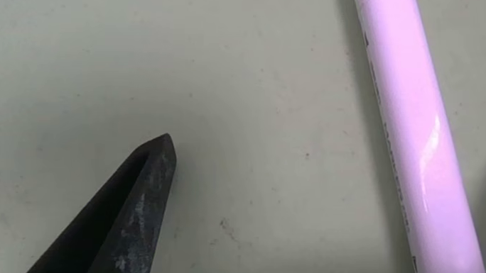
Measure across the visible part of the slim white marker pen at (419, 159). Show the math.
Physical size ≈ 1.5 cm
Edges: (393, 166), (455, 151)
Size in the image = √((455 − 393)² + (166 − 151)²) = 64 px
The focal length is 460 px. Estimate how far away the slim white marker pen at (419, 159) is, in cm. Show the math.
Distance = focal length × physical size ÷ size in the image = 460 × 1.5 ÷ 64 = 10.8 cm
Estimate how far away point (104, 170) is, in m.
0.12
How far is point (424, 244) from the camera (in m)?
0.11
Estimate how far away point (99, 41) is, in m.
0.13
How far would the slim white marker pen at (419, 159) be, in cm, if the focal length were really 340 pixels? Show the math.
Distance = focal length × physical size ÷ size in the image = 340 × 1.5 ÷ 64 = 8.0 cm
